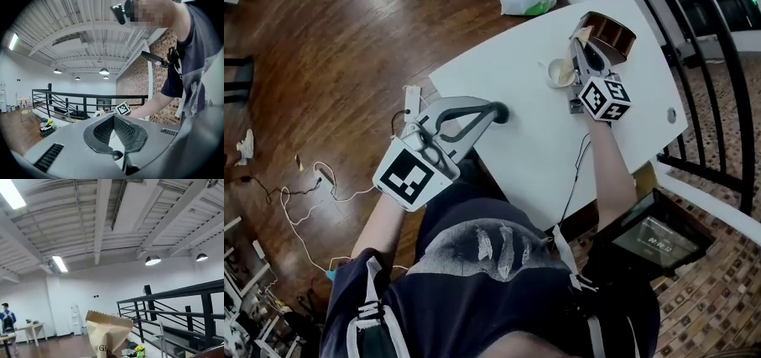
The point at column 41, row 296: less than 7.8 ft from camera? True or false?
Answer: False
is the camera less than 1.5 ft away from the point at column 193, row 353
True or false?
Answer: False
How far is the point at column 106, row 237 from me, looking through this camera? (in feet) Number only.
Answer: 11.8
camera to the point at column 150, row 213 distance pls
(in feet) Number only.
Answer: 9.6
